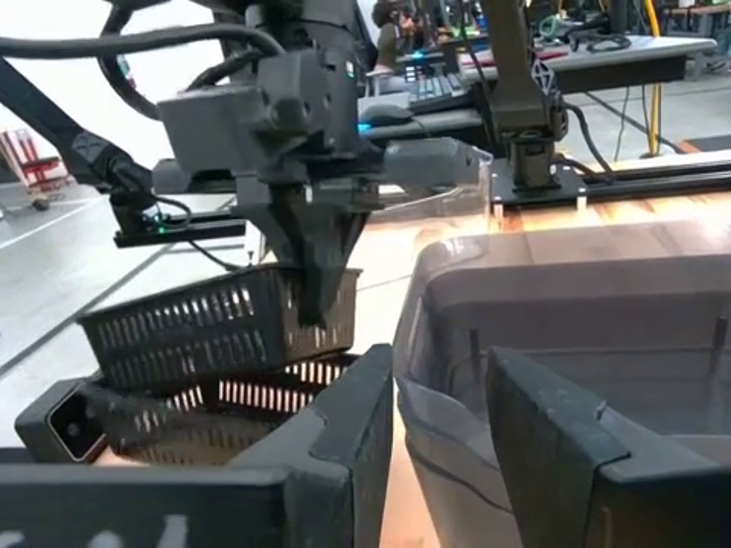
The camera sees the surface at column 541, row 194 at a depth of 63.1 cm.
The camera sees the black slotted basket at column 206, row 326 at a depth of 28.5 cm.
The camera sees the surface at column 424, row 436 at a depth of 18.3 cm.
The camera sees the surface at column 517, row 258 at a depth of 28.4 cm.
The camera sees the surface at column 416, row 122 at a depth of 99.6 cm.
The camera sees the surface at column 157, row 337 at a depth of 30.1 cm.
